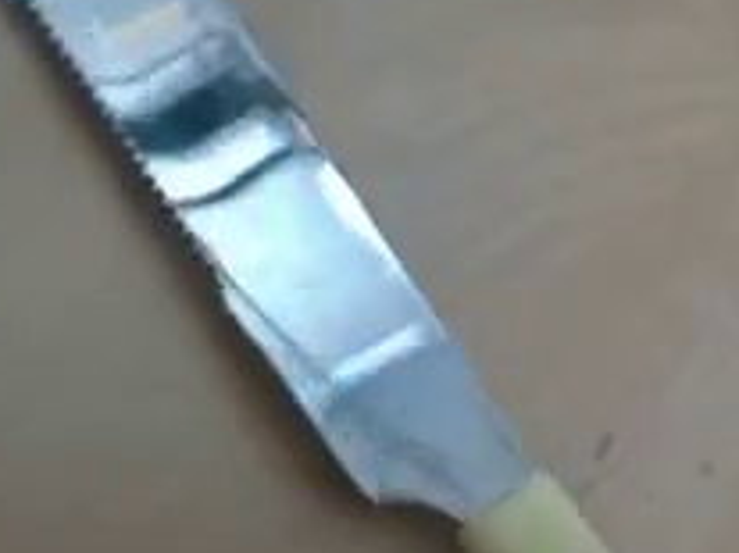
<question>Find the metal blade. Give the pixel, then the depth in centimeters. Answer in JSON.</question>
<answer>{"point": [215, 151], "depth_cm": 10.5}</answer>
